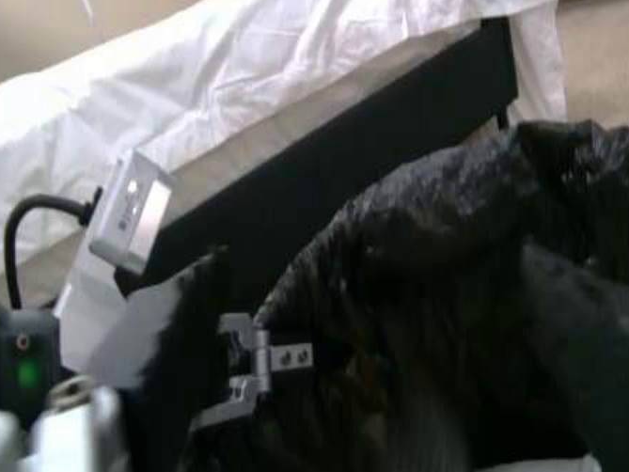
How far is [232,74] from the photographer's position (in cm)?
73.3

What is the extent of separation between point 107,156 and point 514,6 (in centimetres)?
78.2

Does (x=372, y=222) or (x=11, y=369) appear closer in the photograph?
(x=11, y=369)

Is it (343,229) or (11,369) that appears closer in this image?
(11,369)

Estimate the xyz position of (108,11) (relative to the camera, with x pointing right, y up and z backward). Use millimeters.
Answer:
(-1431, 1175, -3377)

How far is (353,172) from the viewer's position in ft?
2.824

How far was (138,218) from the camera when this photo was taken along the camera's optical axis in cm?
22.0

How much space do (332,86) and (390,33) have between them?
4.72 inches

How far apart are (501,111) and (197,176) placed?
642mm

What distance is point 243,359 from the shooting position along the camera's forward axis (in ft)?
0.784

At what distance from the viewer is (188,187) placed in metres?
0.727

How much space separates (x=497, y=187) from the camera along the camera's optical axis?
20.7 cm

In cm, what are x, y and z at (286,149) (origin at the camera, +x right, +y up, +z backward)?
(-4.5, 11.0, -79.3)

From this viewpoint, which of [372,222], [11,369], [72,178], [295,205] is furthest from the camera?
[295,205]

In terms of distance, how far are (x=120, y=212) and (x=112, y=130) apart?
509 millimetres

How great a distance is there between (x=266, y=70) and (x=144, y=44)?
18.2cm

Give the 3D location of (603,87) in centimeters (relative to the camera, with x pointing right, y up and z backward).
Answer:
(86.9, 33.5, -133.5)

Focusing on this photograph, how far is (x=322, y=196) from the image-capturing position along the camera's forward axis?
0.842m

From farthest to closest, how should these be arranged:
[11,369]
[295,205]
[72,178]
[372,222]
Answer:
[295,205] → [72,178] → [372,222] → [11,369]

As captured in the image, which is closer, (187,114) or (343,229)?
(343,229)

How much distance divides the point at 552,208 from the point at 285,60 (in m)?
0.617

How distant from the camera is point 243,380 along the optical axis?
232 millimetres

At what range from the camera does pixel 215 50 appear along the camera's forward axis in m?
0.726
